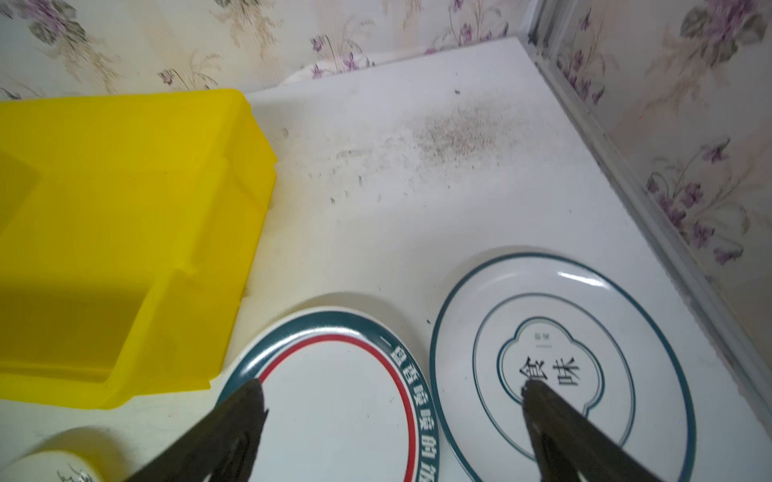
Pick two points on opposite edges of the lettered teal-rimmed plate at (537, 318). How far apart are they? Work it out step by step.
Physical span ≈ 18.2 cm
Opposite edges: (430, 367), (680, 366)
Apparent span = √((680 - 430)² + (367 - 366)²) = 250 px
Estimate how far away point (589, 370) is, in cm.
21.7
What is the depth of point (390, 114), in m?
0.360
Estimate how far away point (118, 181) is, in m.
0.340
